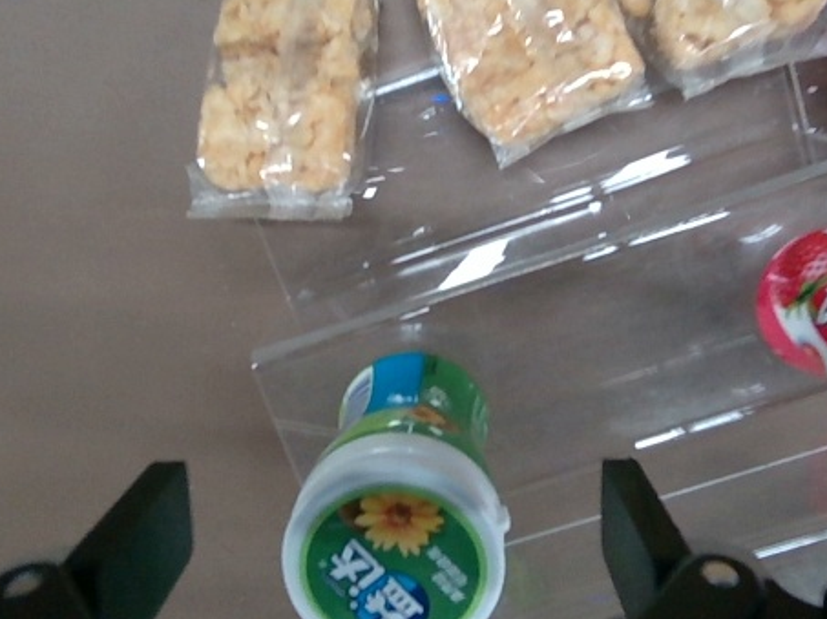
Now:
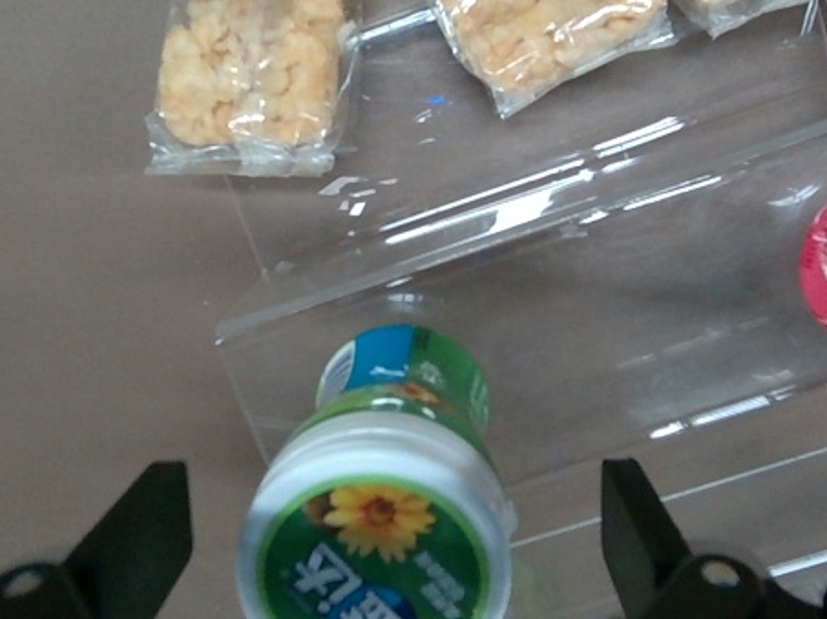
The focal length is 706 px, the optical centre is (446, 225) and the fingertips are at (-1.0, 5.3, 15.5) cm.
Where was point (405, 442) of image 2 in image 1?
[417, 459]
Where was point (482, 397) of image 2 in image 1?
[482, 415]
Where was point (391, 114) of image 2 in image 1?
[402, 159]
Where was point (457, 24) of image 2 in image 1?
[461, 83]
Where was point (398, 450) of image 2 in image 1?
[412, 465]
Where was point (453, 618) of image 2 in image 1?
[458, 600]
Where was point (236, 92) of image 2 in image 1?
[267, 145]
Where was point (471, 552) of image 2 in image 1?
[473, 548]
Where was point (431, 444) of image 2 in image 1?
[439, 460]
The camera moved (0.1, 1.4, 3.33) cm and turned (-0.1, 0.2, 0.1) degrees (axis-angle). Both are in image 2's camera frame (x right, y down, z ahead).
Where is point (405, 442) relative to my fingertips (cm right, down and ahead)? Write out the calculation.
Match in image 1: (417, 459)
Lens distortion: small
Corrected for the turn = (417, 459) rotated by (0.1, -0.2, -0.1) degrees = (415, 458)
Shift in y = 458 − 442 = 16 px
Pixels from centre = 458 − 225 = 233 px
Depth = (focal length × move down − pixels from centre × move ahead) / shift = (706 × 1.4 − 233 × 3.33) / 16 = (988.4 − 775.89) / 16 = 212.51 / 16 = 13.3 cm
Right of the camera = (x − centre x) × depth / focal length = (405 − 446) × 13.3 / 706 = -0.8 cm
Down from the camera = (y − centre y) × depth / focal length = (442 − 225) × 13.3 / 706 = 4.1 cm
Offset = (right, down, depth) − fingertips = (-0.8, 4.1, 13.3) − (-1.0, 5.3, 15.5) = (0.2, -1.2, -2.2) cm
Would the fingertips close on that exact spot? maybe
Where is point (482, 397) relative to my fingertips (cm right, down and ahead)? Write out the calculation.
Match in image 1: (482, 415)
Lens distortion: small
Corrected for the turn = (482, 415) rotated by (0.1, -0.2, -0.1) degrees = (480, 414)
Shift in y = 414 − 397 = 17 px
Pixels from centre = 414 − 225 = 189 px
Depth = (focal length × move down − pixels from centre × move ahead) / shift = (706 × 1.4 − 189 × 3.33) / 17 = (988.4 − 629.37) / 17 = 359.03 / 17 = 21.1 cm
Right of the camera = (x − centre x) × depth / focal length = (482 − 446) × 21.1 / 706 = 1.1 cm
Down from the camera = (y − centre y) × depth / focal length = (397 − 225) × 21.1 / 706 = 5.1 cm
Offset = (right, down, depth) − fingertips = (1.1, 5.1, 21.1) − (-1.0, 5.3, 15.5) = (2.1, -0.2, 5.6) cm
Would the fingertips close on that exact spot? no
